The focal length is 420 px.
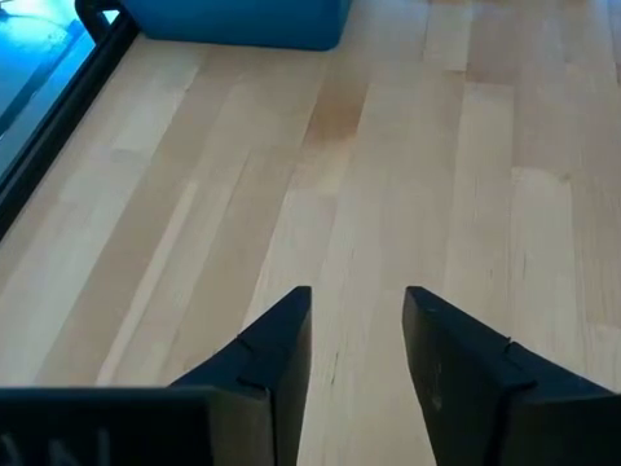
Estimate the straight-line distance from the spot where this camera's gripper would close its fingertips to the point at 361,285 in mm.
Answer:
213

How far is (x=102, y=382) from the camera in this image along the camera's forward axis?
0.304m

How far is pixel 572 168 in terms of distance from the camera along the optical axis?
0.352m

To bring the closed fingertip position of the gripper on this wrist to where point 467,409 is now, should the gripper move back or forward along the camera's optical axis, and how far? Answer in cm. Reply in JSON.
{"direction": "back", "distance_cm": 4.0}

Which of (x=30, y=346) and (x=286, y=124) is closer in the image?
(x=30, y=346)

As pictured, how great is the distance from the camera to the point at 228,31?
0.462 metres

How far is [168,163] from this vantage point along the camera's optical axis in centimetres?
40.0

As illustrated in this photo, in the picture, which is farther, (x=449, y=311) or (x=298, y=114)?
(x=298, y=114)

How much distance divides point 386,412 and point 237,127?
0.950ft

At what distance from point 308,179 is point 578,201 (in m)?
0.226

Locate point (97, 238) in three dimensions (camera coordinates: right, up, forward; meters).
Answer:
(-0.184, -0.005, 0.366)

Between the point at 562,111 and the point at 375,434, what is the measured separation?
33.1 centimetres

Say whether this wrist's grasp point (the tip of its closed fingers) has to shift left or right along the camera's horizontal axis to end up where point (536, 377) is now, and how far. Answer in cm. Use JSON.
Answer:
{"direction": "right", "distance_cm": 2.0}

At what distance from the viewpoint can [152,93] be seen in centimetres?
45.2

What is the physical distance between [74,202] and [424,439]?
35.4 cm

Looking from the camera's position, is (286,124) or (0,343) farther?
(286,124)

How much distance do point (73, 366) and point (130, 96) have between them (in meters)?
0.284

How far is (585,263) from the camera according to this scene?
310mm

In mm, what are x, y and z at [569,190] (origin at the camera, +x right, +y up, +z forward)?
(216, 35, 341)

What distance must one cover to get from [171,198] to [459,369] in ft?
1.142

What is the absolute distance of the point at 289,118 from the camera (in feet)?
1.356

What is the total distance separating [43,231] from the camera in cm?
37.6

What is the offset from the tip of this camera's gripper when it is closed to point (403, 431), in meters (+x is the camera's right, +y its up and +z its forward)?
(0.047, -0.108, 0.158)

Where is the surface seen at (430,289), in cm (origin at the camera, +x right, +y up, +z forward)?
(9.0, -4.2, 31.3)

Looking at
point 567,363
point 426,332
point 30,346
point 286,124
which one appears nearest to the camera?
point 426,332

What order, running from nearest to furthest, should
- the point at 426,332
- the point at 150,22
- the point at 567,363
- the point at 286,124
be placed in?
the point at 426,332
the point at 567,363
the point at 286,124
the point at 150,22

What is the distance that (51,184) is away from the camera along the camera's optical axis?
40.3cm
